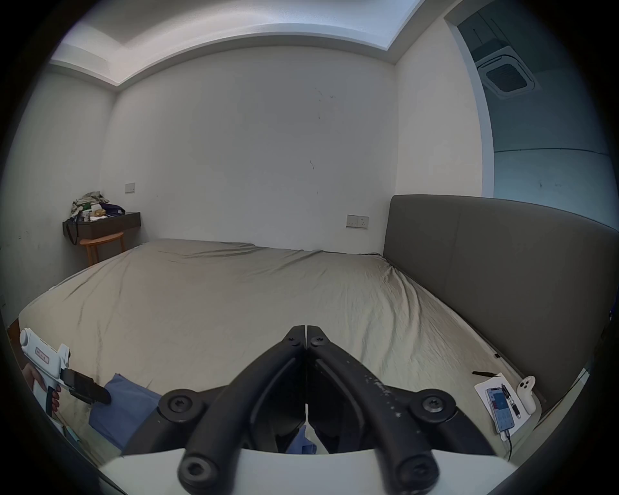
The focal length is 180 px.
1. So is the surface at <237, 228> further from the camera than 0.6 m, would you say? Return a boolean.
True
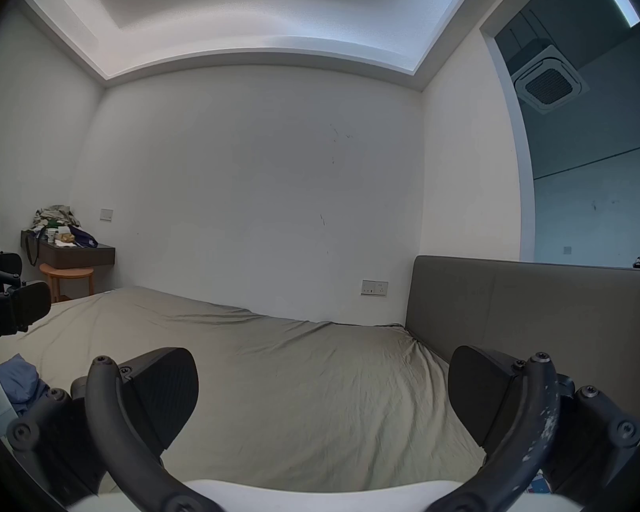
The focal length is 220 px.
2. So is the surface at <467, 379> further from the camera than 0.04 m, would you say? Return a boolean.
True
